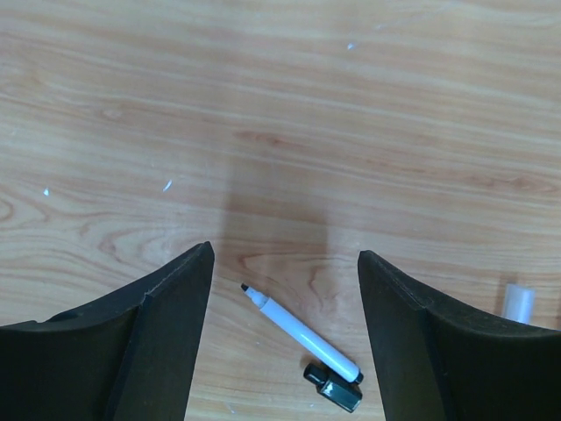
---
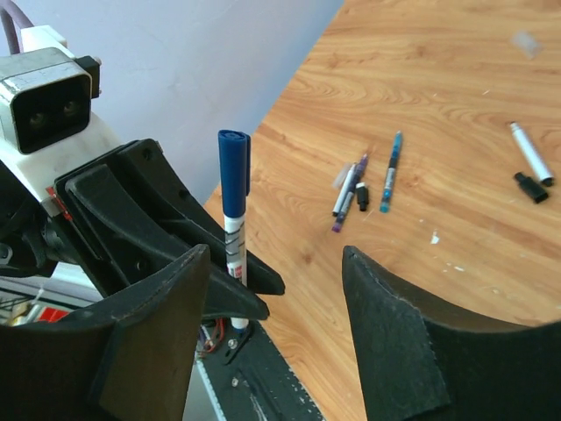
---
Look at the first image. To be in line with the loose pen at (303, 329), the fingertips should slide 1 cm to the right.
